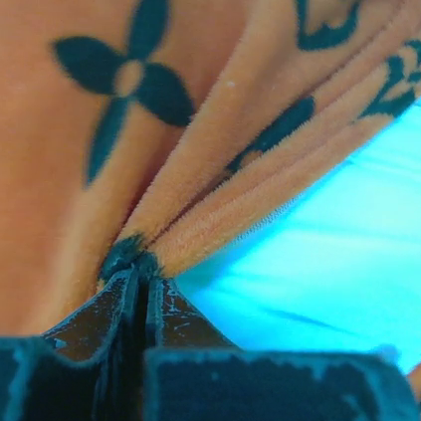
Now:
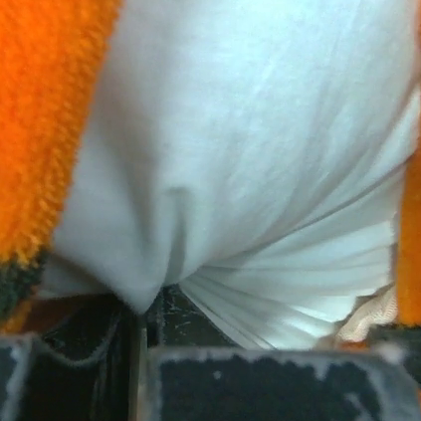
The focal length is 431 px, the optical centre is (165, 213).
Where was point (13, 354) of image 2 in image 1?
on the gripper
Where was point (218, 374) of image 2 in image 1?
on the gripper
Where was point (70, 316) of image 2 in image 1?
on the gripper
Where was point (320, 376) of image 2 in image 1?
on the gripper
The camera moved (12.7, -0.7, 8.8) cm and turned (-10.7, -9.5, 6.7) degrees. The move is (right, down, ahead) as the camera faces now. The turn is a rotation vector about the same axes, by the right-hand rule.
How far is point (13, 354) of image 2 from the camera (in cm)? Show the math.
Same point in image 1: it moves with the camera, so can't triangulate
Estimated depth ≈ 3.3 cm
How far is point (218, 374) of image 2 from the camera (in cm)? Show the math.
Same point in image 1: it moves with the camera, so can't triangulate
Estimated depth ≈ 3.3 cm
